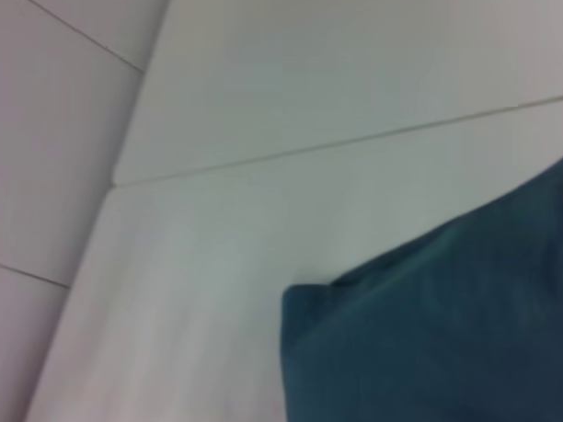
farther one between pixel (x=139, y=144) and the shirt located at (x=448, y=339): pixel (x=139, y=144)
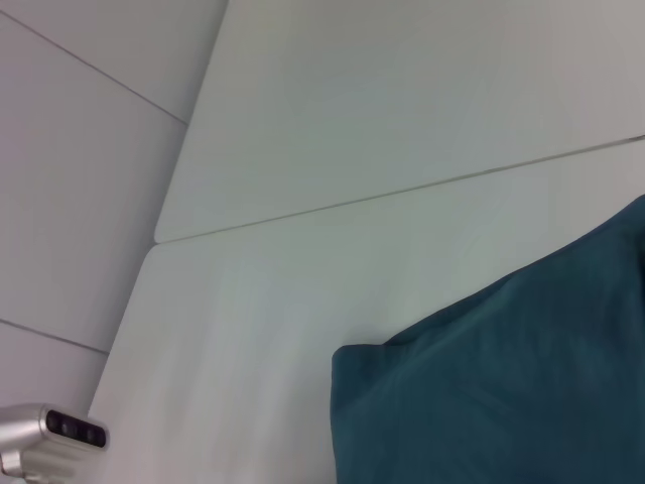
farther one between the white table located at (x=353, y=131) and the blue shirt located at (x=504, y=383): the white table
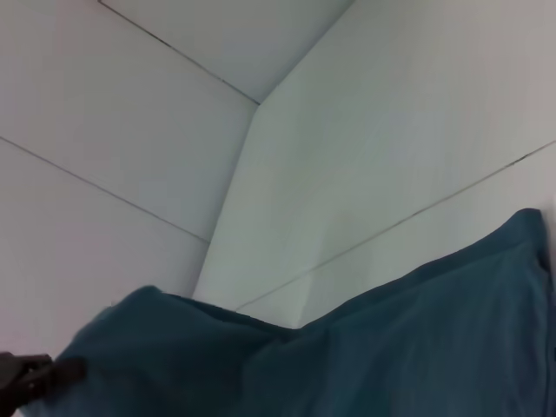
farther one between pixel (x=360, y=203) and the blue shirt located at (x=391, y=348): pixel (x=360, y=203)
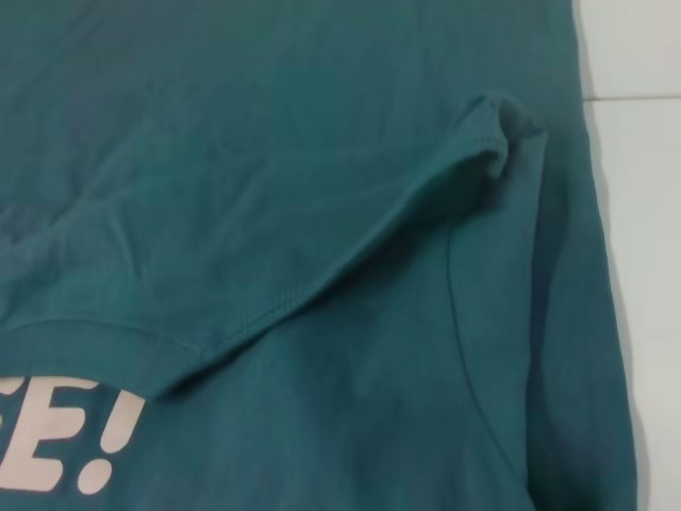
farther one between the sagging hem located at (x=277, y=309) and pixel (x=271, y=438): the sagging hem located at (x=277, y=309)
